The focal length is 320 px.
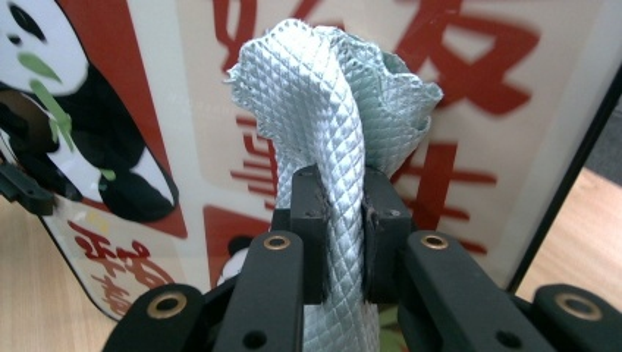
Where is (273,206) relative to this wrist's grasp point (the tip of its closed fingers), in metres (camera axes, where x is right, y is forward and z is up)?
(-0.025, 0.030, -0.007)

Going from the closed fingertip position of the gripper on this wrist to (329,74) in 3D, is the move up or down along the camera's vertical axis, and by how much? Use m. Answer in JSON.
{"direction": "up", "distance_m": 0.031}

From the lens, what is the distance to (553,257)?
0.286 metres

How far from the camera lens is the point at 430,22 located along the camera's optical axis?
84mm

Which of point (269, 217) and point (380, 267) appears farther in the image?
point (269, 217)

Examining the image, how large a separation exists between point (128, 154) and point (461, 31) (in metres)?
0.154

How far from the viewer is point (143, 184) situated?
6.61 inches

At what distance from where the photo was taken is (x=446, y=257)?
65mm

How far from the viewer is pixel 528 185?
96mm

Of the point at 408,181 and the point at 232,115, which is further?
the point at 232,115

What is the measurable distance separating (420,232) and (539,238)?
0.194 feet

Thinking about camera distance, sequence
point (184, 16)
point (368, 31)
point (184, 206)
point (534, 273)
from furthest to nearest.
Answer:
point (534, 273), point (184, 206), point (184, 16), point (368, 31)

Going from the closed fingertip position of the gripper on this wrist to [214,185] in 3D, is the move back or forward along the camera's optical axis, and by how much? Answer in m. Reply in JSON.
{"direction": "forward", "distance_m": 0.036}

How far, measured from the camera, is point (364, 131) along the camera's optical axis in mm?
87

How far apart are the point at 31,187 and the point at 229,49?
7.37 inches

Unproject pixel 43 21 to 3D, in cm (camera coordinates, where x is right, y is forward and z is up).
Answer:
(-11.3, 13.4, 6.6)

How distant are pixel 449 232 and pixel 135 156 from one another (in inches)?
5.78

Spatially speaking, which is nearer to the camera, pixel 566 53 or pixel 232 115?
pixel 566 53

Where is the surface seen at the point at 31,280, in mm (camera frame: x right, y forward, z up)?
(-301, 343, -114)

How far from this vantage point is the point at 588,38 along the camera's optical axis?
74 millimetres

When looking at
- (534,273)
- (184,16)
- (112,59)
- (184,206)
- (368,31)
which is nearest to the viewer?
(368,31)

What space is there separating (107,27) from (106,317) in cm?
29.0

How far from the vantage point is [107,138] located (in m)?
0.159

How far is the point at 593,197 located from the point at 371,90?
36.2cm

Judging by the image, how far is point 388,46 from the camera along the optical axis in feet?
0.249

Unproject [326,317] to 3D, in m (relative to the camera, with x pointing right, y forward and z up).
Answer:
(0.004, 0.083, -0.037)

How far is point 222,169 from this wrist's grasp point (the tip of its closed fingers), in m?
0.056
